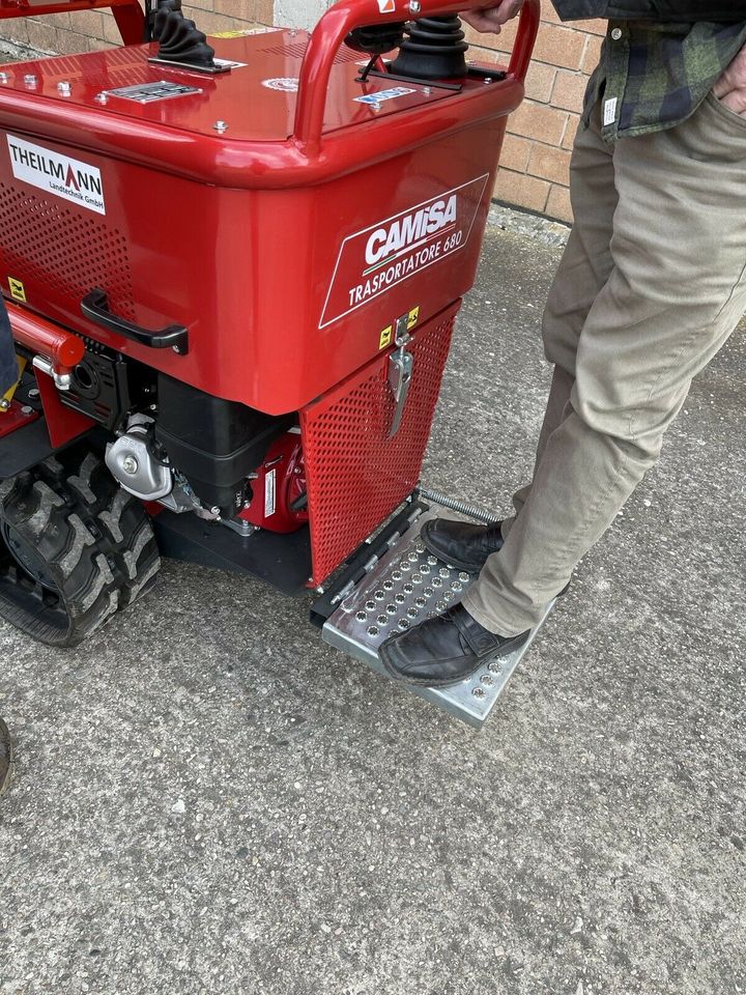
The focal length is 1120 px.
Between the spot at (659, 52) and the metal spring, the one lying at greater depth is the metal spring.
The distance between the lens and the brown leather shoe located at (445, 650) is 1.91 m.
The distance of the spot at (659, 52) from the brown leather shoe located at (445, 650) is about 0.99 m.
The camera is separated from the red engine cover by 1.97 m.
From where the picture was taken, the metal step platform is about 2.04 m away.
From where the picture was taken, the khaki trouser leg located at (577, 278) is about 1.92 m away.
